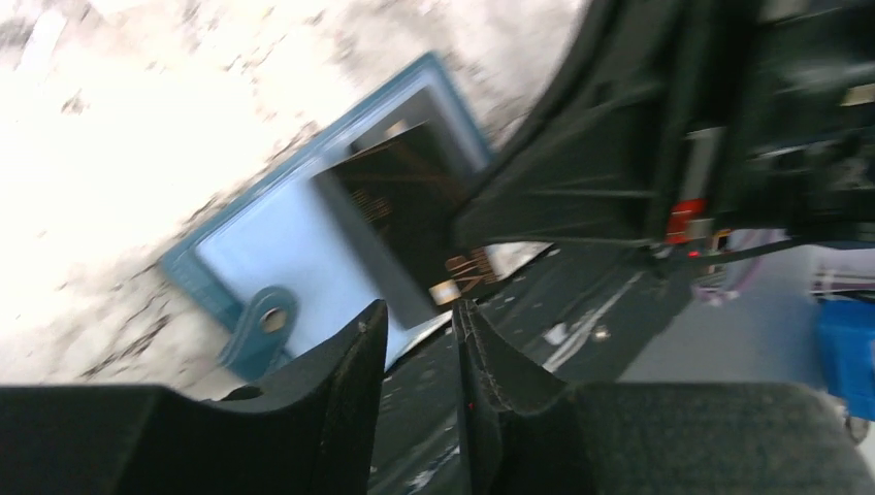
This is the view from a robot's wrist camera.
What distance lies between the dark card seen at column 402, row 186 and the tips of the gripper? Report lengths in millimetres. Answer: 59 mm
